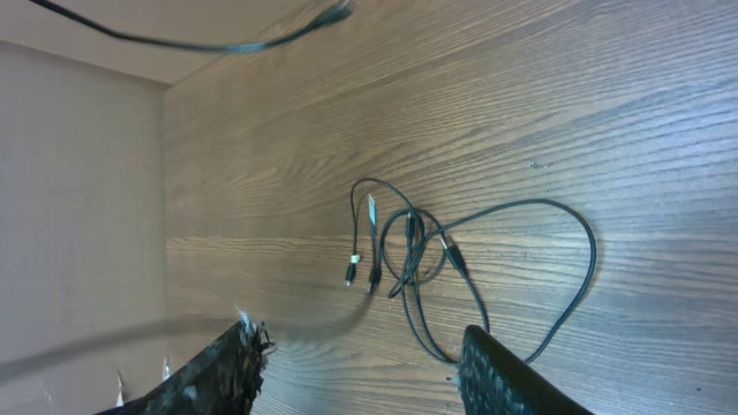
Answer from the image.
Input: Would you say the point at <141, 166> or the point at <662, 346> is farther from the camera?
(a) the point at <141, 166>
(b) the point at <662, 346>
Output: a
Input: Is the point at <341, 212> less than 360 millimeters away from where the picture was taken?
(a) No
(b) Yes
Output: a
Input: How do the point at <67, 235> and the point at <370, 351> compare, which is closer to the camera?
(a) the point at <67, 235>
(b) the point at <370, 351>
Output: b
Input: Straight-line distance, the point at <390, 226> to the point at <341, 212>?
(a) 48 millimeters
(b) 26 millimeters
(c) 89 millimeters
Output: c
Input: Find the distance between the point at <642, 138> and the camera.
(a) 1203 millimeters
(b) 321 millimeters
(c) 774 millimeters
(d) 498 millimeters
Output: b
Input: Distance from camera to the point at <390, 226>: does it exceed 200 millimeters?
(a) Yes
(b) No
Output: a
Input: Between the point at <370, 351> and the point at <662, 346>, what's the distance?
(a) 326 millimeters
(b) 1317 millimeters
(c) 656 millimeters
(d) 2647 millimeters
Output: a
